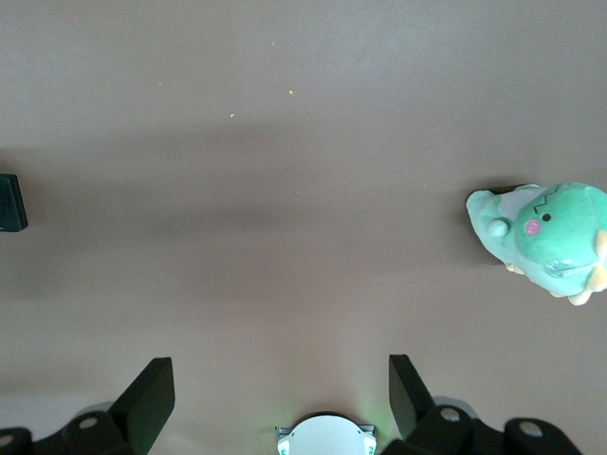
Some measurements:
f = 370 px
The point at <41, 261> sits 565 mm from the camera.
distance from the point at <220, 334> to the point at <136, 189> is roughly 271 mm
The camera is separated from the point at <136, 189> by 522 mm.
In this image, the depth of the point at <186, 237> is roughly 551 mm.
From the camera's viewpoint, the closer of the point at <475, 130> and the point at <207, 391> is the point at <475, 130>.
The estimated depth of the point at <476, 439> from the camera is 98 mm.
